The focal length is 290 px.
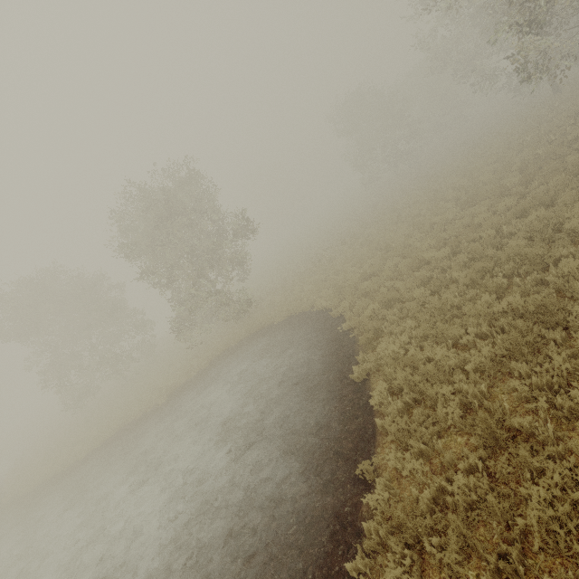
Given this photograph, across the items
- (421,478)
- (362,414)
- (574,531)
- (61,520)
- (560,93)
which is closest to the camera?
(574,531)

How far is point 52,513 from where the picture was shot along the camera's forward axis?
13.1 meters

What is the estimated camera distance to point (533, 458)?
159 inches

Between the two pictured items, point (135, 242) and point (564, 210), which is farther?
point (135, 242)

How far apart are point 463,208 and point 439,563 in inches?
588

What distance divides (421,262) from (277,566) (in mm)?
10204

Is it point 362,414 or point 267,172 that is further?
point 267,172

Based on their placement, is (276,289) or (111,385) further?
(111,385)

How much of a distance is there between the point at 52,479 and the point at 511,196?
92.0 feet

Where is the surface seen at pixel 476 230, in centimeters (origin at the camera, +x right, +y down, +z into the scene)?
(747, -237, 1157)

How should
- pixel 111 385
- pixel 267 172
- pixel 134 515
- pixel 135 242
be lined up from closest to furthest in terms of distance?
pixel 134 515 → pixel 135 242 → pixel 111 385 → pixel 267 172

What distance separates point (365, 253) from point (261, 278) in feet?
53.1

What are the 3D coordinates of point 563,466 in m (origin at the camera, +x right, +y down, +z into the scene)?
(3.67, 2.37, 3.88)

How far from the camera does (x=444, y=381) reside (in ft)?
20.6

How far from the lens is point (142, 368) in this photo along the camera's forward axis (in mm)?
27281

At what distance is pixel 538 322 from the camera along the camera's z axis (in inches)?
246

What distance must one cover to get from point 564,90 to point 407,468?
3249cm

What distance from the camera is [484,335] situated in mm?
6777

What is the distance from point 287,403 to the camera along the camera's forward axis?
31.2 feet

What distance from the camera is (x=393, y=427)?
5492 mm

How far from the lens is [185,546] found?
6922 mm

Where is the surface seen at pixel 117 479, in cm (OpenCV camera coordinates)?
(-721, 797, 1212)
